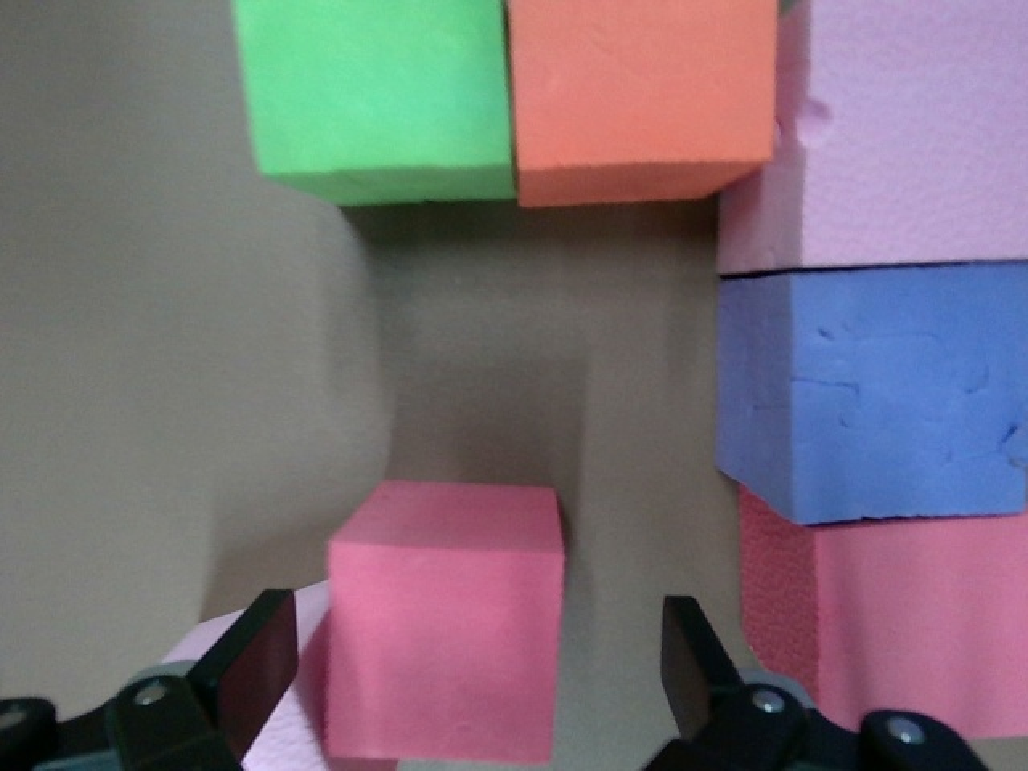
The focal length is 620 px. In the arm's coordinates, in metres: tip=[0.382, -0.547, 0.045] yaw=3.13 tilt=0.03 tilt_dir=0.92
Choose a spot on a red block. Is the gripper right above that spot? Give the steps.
Red block: at (445, 619)
Spot straight below the gripper: (479, 627)
Error right in the picture ≈ -0.008 m
Error up in the picture ≈ 0.007 m
Picture right, in the arm's axes = (cos(yaw), sin(yaw)) = (cos(3.13), sin(3.13)) = (-1.000, 0.012)
Picture up, in the arm's axes = (-sin(yaw), cos(yaw)) = (-0.012, -1.000)
Move = error right × picture right + error up × picture up = -0.008 × (-1.000, 0.012) + 0.007 × (-0.012, -1.000) = (0.008, -0.007) m
Goal = tip + move = (0.382, -0.547) + (0.008, -0.007) = (0.390, -0.554) m
Length of the move = √(0.008² + (-0.007)²) = 0.011 m
Lined up (within 0.02 m)? 0.011 < 0.02, so yes
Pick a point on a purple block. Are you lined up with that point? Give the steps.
Purple block: at (924, 153)
Spot straight below the gripper: (479, 627)
Error right in the picture ≈ 0.104 m
Error up in the picture ≈ 0.116 m
Picture right, in the arm's axes = (cos(yaw), sin(yaw)) = (cos(3.13), sin(3.13)) = (-1.000, 0.012)
Picture up, in the arm's axes = (-sin(yaw), cos(yaw)) = (-0.012, -1.000)
Move = error right × picture right + error up × picture up = 0.104 × (-1.000, 0.012) + 0.116 × (-0.012, -1.000) = (-0.105, -0.115) m
Goal = tip + move = (0.382, -0.547) + (-0.105, -0.115) = (0.277, -0.662) m
Length of the move = √((-0.105)² + (-0.115)²) = 0.156 m
Lined up (within 0.02 m)? 0.156 ≥ 0.02, so no
